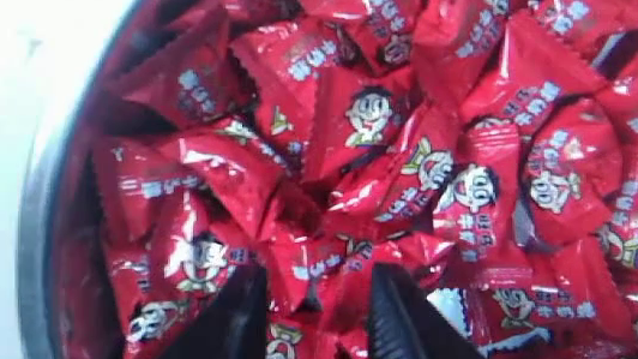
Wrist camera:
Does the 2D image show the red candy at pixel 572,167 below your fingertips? No.
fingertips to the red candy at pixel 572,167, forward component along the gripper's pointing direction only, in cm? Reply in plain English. Looking down the gripper's axis, the fingertips are behind the red candy at pixel 572,167 by 4.2 cm.
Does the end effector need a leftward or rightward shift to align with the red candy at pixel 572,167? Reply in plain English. Relative to the gripper, the red candy at pixel 572,167 is on the right.
